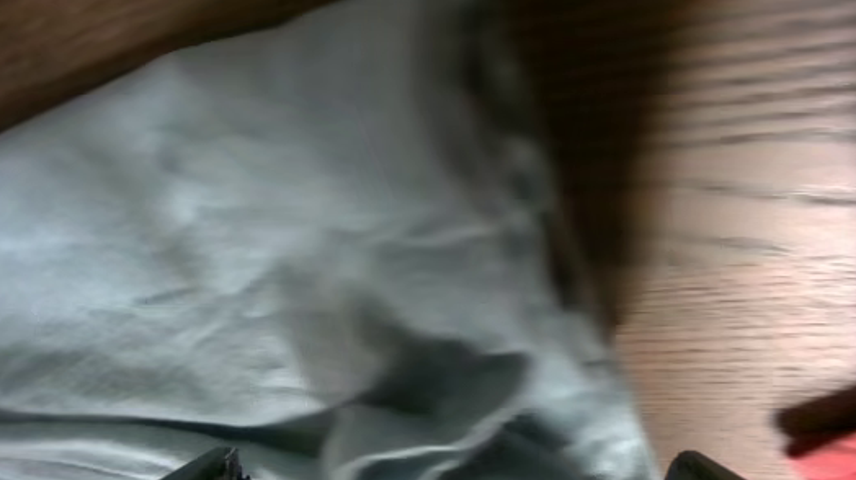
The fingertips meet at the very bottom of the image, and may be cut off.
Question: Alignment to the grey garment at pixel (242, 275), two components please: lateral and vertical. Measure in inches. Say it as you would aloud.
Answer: left by two inches, up by one inch

